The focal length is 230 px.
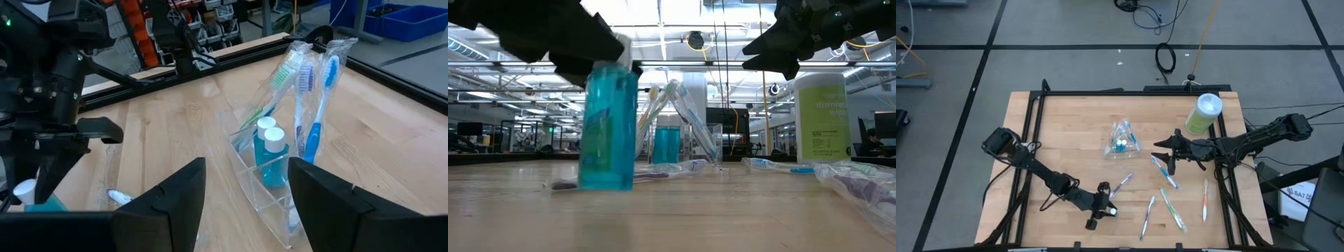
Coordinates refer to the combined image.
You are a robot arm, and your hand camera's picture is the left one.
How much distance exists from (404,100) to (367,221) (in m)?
0.463

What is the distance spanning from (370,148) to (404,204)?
96 mm

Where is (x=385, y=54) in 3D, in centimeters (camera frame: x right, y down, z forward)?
(163.7, -73.6, 226.7)

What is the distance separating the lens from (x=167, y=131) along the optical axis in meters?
0.466

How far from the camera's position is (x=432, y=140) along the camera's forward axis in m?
0.326

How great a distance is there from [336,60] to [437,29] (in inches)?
125.65

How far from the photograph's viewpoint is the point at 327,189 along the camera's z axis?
7.2 centimetres

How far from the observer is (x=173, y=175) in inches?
3.22

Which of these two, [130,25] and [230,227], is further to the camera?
[130,25]

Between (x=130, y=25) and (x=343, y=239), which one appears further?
(x=130, y=25)

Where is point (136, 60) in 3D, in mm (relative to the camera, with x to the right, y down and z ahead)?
(-1012, -754, 2561)

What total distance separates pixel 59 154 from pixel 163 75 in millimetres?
427

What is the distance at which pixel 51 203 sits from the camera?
29.3cm

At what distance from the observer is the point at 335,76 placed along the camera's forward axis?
0.212 meters

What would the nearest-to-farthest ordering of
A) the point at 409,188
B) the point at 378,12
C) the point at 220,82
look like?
the point at 409,188 < the point at 220,82 < the point at 378,12

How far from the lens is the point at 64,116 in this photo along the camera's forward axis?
27.2cm

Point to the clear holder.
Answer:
(270, 192)

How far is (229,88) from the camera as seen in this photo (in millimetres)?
562
